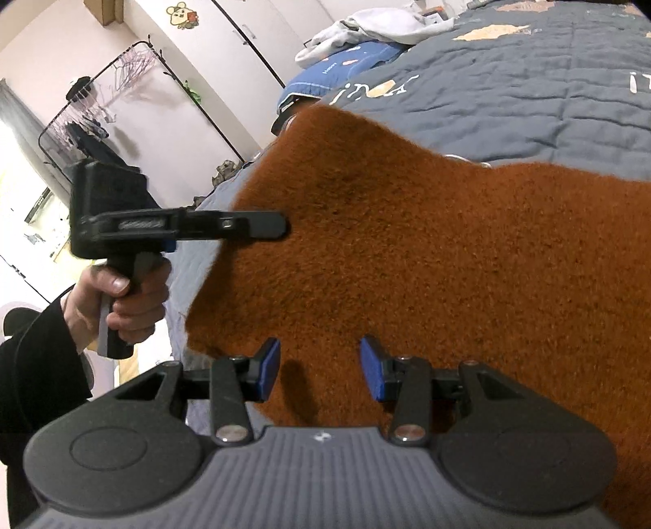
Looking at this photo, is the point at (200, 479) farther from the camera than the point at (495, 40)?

no

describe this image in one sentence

A wrist or handheld gripper camera view of a bedroom, with a fuzzy rust-brown cloth held up in front of a bed with a grey quilt, and a hand at the left holding a second black gripper device by the cloth's edge.

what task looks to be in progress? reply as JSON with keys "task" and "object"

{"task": "handling cloth, possibly folding or spreading it, with handheld grippers", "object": "fuzzy rust-brown cloth item"}

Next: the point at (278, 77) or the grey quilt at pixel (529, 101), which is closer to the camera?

grey quilt at pixel (529, 101)

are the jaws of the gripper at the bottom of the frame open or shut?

They're open, with a wide gap between the blue-tipped fingers.

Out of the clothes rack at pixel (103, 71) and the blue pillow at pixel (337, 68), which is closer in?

blue pillow

